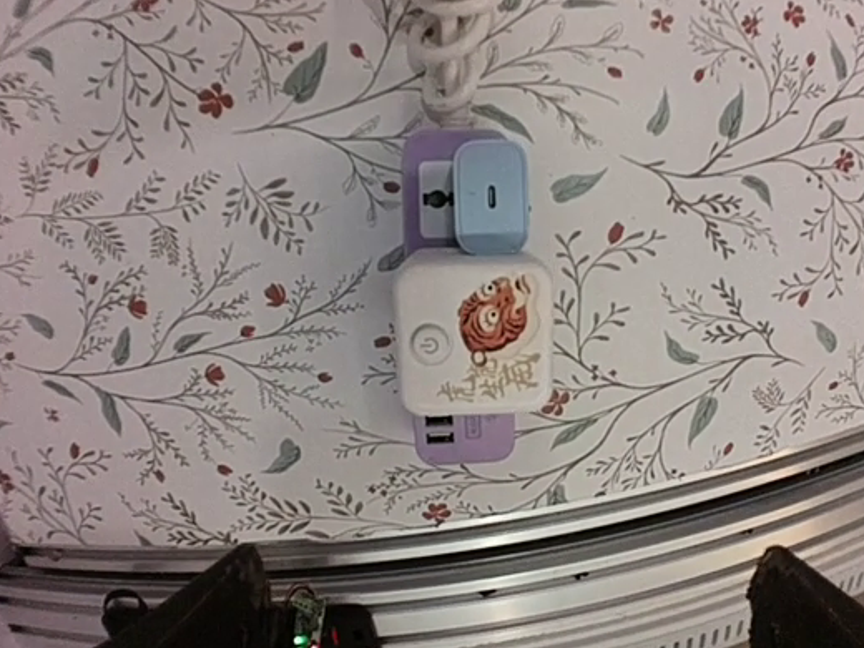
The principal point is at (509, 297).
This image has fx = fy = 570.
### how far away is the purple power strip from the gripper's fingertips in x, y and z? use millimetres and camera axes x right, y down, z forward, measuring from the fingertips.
(-31, 16, 174)

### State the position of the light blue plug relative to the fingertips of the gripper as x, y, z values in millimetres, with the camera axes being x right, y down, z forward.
(-7, -101, 112)

